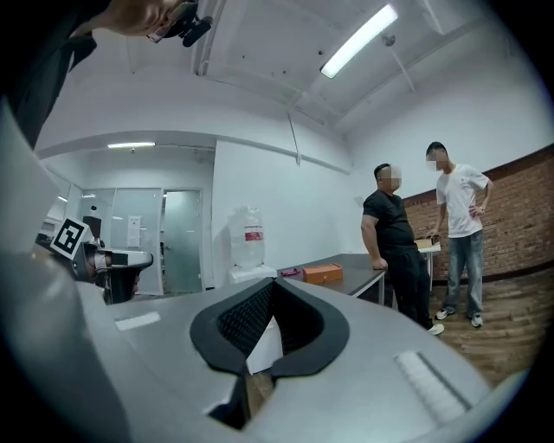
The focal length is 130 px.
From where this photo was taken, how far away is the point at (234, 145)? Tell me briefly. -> The camera sees the point at (234, 145) at a depth of 122.1 cm.
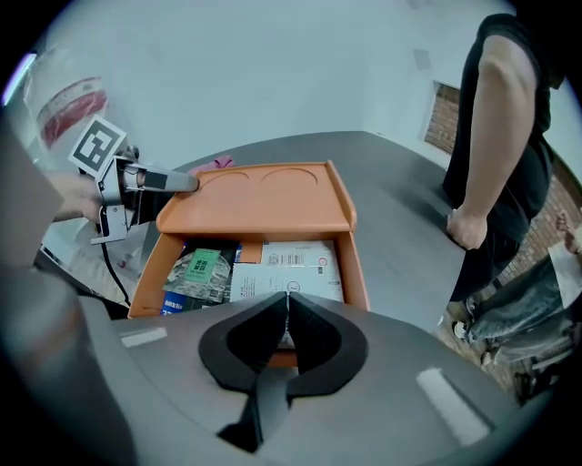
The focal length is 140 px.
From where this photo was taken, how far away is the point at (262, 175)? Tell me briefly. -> The camera sees the point at (262, 175) at a depth of 20.1 cm.
